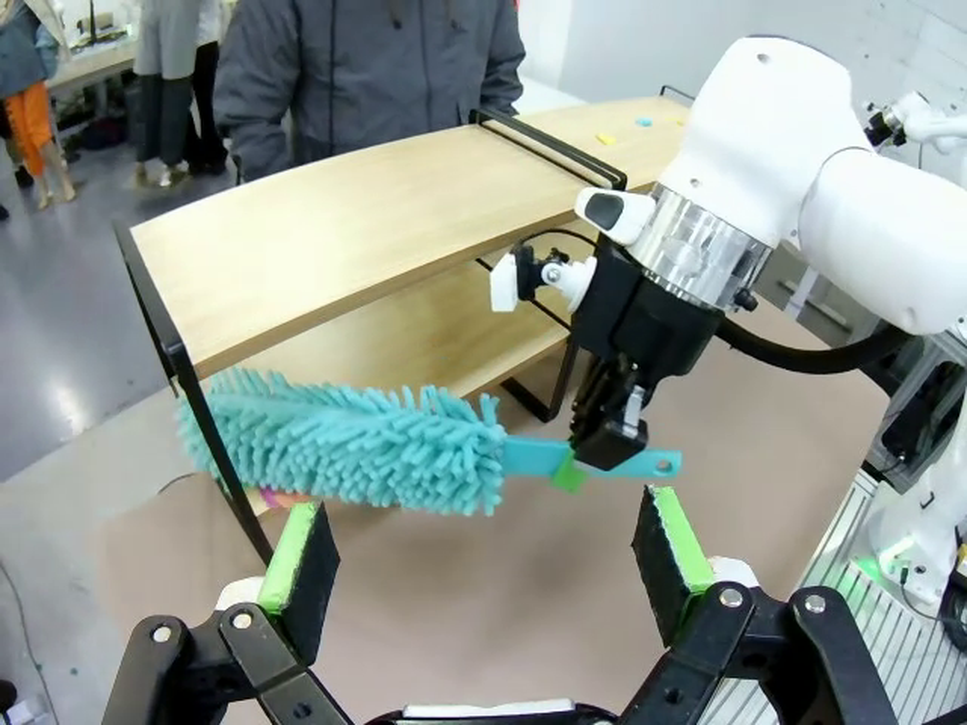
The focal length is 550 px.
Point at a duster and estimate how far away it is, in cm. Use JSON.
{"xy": [355, 443], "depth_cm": 40.9}
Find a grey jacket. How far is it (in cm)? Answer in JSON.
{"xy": [370, 62], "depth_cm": 78.0}
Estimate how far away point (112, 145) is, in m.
3.18
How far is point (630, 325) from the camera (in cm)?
33.3
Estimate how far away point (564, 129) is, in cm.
60.9
